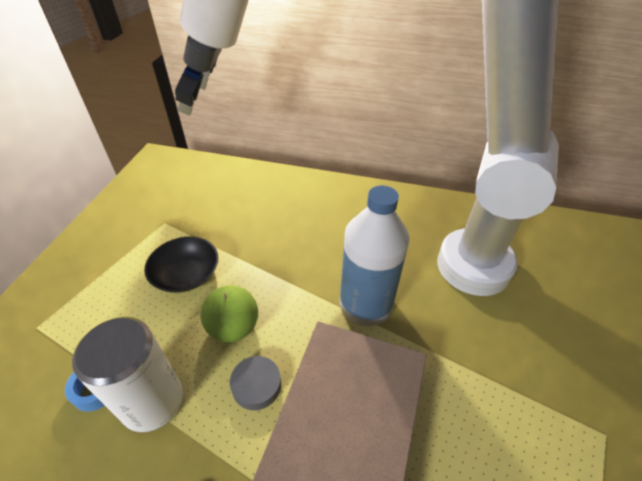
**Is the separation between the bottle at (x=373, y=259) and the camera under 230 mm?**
no

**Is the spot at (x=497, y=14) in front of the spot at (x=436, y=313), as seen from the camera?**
yes

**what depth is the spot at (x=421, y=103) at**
743 mm

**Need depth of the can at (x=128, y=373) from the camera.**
334 mm

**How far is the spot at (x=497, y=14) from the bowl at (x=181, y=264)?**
471 mm

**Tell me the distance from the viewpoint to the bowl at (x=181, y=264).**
565 mm

